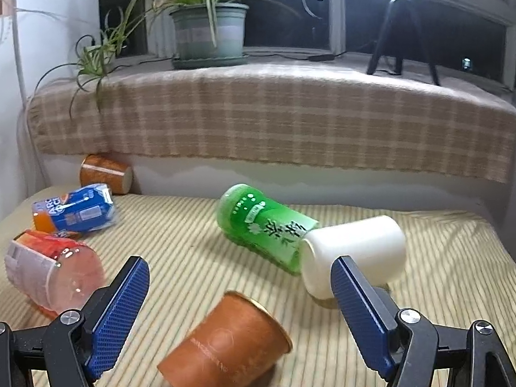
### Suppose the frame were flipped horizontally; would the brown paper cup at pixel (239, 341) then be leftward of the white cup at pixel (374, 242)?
No

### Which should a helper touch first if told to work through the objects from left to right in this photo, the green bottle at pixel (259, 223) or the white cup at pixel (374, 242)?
The green bottle

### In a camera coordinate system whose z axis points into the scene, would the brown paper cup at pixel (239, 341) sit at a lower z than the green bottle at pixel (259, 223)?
Yes

